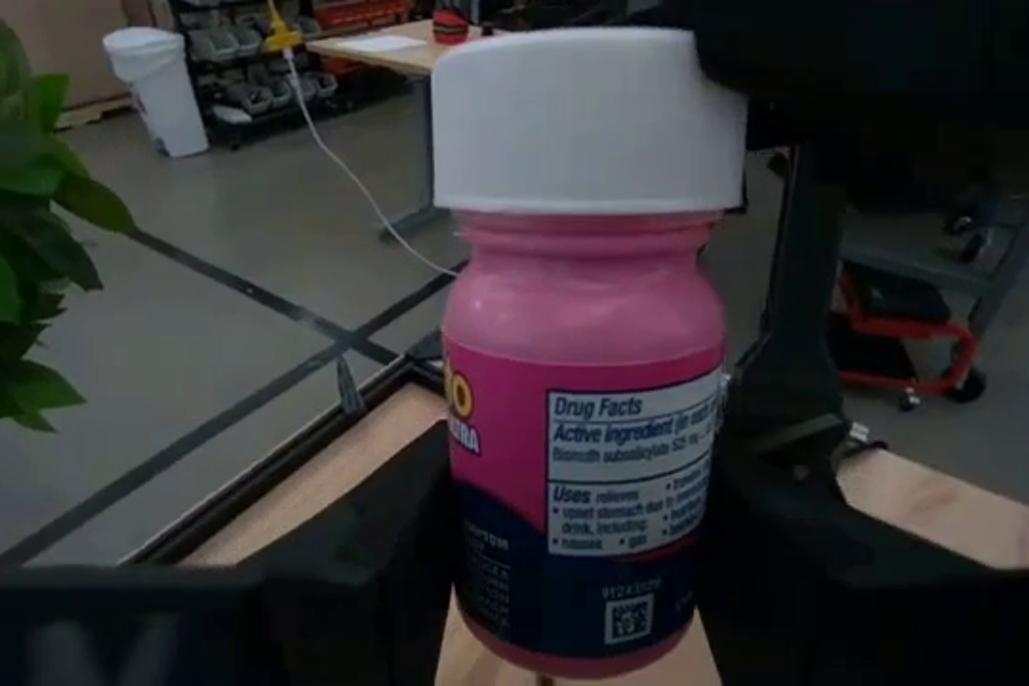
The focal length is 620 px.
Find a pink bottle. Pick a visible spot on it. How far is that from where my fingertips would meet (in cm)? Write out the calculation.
Where the fingertips would meet: at (571, 457), depth ~ 11.0 cm
Pink bottle: at (589, 134), depth ~ 6.2 cm
Ahead = object depth - fingertip depth = 6.2 - 11.0 = -4.8 cm
Right of the fingertips ~ -0.3 cm
Down from the fingertips ~ -4.1 cm
Total distance = sqrt(ahead**2 + right**2 + down**2) = sqrt((-4.8)**2 + (-0.3)**2 + (-4.1)**2) = 6.3 cm
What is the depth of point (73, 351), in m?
2.134
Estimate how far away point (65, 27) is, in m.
3.364
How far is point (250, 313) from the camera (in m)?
2.347
